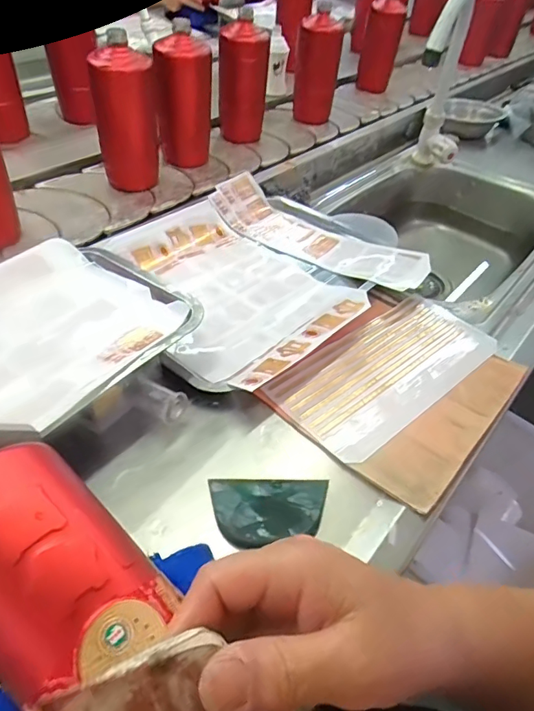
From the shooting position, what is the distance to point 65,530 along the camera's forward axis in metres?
0.243

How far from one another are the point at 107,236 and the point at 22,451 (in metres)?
0.414

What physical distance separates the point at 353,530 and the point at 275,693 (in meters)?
0.224

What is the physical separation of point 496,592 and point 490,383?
27.9 centimetres

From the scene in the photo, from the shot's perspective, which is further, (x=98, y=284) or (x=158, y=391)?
(x=98, y=284)

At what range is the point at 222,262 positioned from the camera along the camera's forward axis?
0.628 meters

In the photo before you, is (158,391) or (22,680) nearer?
(22,680)

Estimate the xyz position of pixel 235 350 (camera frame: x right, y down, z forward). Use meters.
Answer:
(-0.033, -0.006, 0.513)

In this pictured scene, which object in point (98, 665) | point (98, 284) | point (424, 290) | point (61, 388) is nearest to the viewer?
point (98, 665)

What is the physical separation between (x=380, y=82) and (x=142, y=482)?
1.020 metres

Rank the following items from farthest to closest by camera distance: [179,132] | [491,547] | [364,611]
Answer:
[491,547], [179,132], [364,611]

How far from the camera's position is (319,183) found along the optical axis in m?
0.856

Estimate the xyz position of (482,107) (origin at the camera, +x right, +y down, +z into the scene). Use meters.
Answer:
(0.442, -0.510, 0.964)

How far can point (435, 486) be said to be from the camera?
39.7cm

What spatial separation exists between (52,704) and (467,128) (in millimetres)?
1143

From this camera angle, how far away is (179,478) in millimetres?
415

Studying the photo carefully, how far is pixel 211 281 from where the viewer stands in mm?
595

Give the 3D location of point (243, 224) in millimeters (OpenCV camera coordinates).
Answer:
(-34, -189, 695)

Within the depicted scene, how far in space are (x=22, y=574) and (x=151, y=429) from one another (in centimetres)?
22.7

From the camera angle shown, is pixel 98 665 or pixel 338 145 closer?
pixel 98 665

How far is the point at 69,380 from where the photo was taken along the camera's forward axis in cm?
41.1

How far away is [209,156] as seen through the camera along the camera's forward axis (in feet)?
2.656

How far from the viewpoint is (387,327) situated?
536 mm
